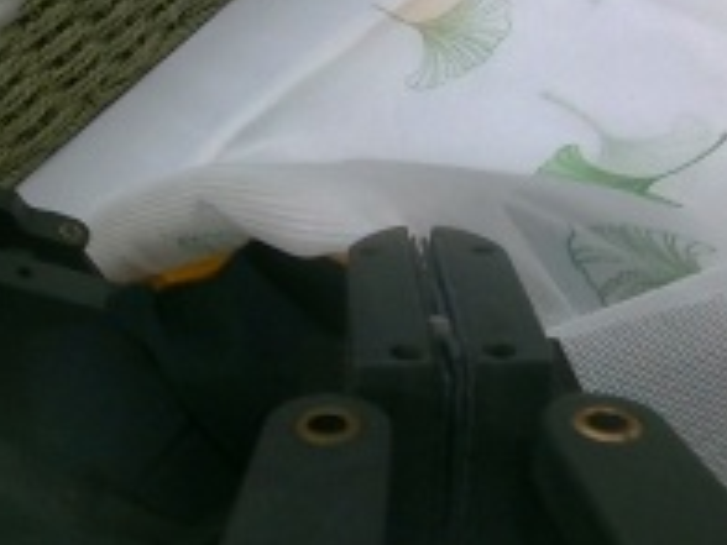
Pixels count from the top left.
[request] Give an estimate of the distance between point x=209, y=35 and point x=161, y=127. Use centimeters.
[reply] approximately 5.3 centimeters
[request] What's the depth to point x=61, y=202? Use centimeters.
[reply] approximately 30.9 centimeters
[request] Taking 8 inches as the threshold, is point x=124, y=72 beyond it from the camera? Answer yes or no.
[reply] yes
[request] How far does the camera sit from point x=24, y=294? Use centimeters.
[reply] approximately 17.4 centimeters
